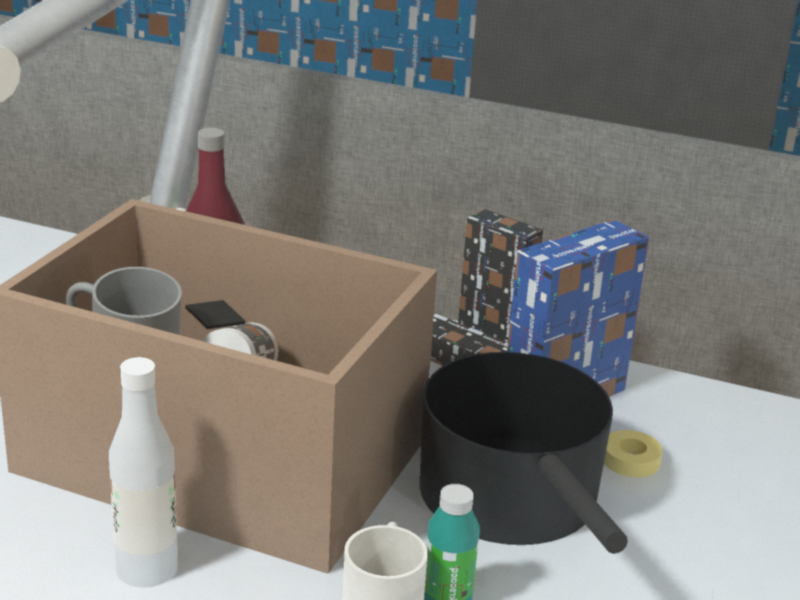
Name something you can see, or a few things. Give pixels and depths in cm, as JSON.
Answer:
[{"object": "tile", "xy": [215, 314], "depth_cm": 145.5}, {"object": "bottle", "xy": [452, 547], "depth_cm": 122.8}]

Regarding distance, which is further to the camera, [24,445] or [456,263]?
[456,263]

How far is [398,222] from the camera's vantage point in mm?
1985

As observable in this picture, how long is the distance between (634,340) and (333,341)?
60.2 centimetres

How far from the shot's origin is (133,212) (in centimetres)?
152.2

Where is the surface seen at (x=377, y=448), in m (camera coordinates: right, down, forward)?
(-0.023, 0.153, 1.364)

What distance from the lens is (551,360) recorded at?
1471mm

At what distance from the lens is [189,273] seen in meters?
1.53

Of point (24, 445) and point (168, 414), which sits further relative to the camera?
point (24, 445)

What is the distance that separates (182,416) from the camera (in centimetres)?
129.3

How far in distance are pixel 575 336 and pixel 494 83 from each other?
1.79 m

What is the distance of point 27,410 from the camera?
1.37 meters

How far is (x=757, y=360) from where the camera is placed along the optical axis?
187.3cm

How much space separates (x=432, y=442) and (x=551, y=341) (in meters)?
0.22

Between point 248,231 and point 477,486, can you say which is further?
point 248,231

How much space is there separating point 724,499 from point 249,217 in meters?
0.93

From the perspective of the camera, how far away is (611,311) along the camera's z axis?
155.5 centimetres

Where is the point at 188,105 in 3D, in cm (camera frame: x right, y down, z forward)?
(-26.4, -24.3, 165.6)
